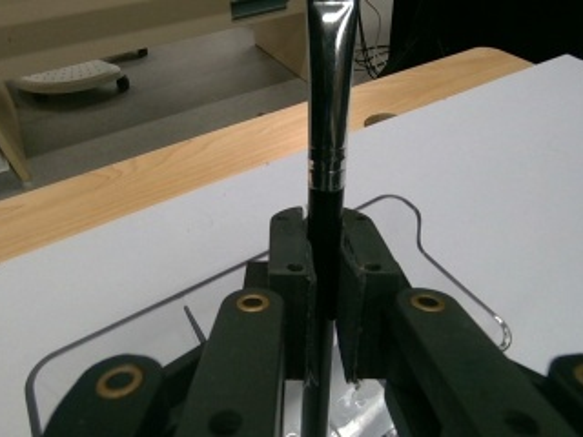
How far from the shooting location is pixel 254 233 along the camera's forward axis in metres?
0.267

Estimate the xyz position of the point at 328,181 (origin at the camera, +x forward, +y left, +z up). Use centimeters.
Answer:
(8.5, -0.8, 0.8)

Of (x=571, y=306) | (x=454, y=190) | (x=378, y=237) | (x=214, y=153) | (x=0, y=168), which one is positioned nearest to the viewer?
(x=378, y=237)

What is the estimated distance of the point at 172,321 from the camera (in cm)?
21.7

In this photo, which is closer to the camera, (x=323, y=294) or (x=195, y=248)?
(x=323, y=294)

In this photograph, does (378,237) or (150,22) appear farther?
(150,22)

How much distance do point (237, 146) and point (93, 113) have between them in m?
1.417

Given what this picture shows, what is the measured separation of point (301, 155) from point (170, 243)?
130 millimetres

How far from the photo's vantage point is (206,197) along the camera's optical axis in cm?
29.2

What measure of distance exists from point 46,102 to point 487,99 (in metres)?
1.742

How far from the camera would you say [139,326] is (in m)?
0.216

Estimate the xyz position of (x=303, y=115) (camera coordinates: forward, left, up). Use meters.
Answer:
(0.412, -0.012, 0.107)

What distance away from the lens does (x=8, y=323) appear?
0.717 ft

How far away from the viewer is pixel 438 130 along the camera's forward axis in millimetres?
356

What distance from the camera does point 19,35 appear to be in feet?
3.317

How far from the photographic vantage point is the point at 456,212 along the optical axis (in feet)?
0.932

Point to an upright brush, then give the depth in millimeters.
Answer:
[327, 155], 82 millimeters

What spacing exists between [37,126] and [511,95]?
1.622 m
